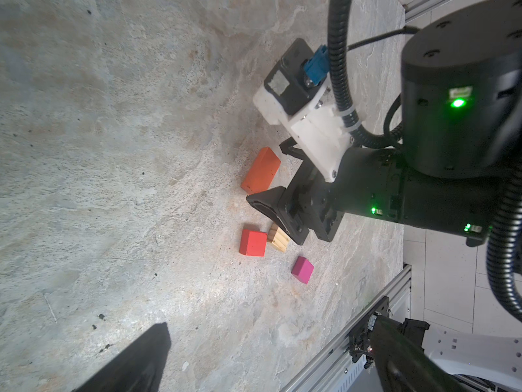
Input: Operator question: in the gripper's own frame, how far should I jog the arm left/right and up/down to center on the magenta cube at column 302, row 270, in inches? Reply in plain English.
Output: Move the gripper 2.1 in to the right and 5.9 in down.
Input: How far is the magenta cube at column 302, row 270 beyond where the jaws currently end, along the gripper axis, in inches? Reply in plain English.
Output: Roughly 8.1 in.
